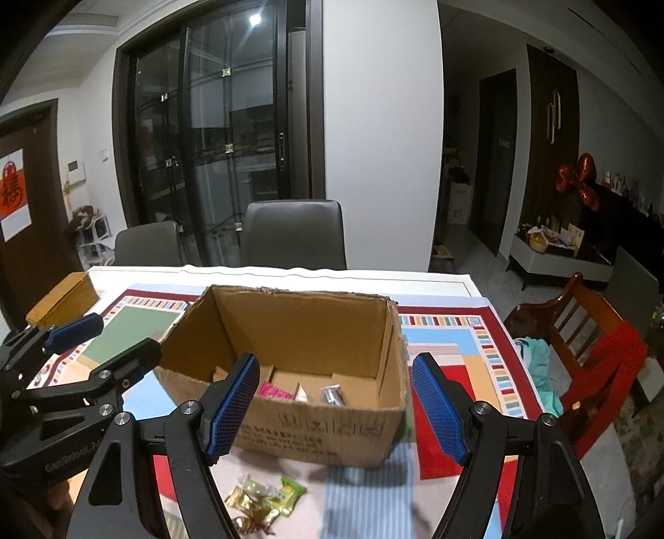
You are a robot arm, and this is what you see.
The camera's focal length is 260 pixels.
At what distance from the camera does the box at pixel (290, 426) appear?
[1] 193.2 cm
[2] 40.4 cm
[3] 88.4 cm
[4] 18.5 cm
4
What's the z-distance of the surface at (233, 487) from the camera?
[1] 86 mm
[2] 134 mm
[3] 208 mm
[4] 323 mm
3
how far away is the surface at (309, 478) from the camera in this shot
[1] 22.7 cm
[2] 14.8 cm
1
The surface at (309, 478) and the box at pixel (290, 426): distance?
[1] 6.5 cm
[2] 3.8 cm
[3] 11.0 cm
3
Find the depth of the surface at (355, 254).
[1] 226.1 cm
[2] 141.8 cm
2
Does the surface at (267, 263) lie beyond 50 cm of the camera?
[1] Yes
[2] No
1
